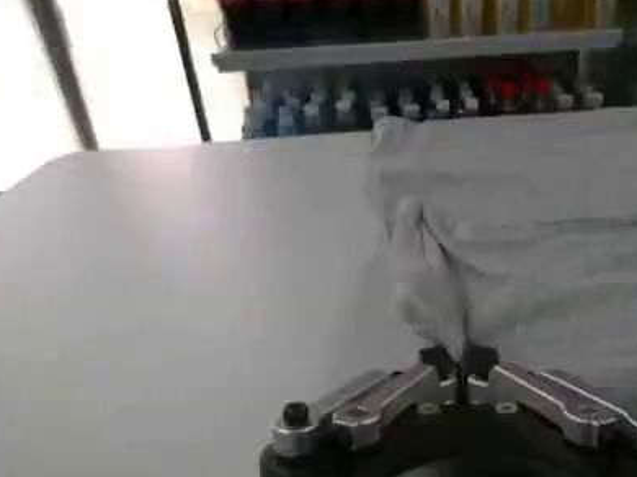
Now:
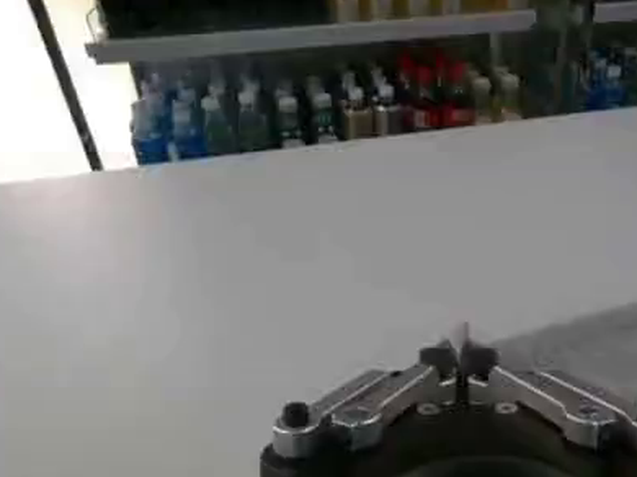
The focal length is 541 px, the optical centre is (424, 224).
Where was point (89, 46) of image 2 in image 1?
[214, 56]
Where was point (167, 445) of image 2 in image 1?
[252, 319]
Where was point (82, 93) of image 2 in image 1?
[205, 97]
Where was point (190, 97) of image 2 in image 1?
[294, 103]
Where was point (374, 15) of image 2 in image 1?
[465, 32]
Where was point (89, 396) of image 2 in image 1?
[200, 286]
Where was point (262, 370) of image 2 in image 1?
[326, 280]
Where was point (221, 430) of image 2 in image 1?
[291, 314]
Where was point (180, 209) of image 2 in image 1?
[276, 172]
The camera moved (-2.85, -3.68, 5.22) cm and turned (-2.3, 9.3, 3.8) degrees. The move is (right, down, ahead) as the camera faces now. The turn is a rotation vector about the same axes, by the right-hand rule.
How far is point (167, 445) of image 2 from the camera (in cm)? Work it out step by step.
Match in image 1: (252, 319)
Lens distortion: small
Corrected for the turn = (252, 319) rotated by (2.3, -9.3, -3.8) degrees = (157, 317)
Disparity in y = 317 − 445 = -128 px
Pixels from centre = 317 − 224 = 93 px
Depth = (focal length × move down − pixels from centre × move ahead) ÷ disparity = (541 × (-3.68) − 93 × 5.22) ÷ (-128) = (-1990.88 − 485.46) ÷ (-128) = -2476.34 ÷ (-128) = 19.3 cm
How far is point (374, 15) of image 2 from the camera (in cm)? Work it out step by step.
Match in image 1: (465, 32)
Lens distortion: small
Corrected for the turn = (465, 32) rotated by (2.3, -9.3, -3.8) degrees = (363, 7)
Disparity in x = 363 − 374 = -11 px
Pixels from centre = 363 − 424 = -61 px
Depth = (focal length × move right − pixels from centre × move ahead) ÷ disparity = (541 × (-2.85) − (-61) × 5.22) ÷ (-11) = (-1541.85 − (-318.42)) ÷ (-11) = -1223.43 ÷ (-11) = 111.2 cm
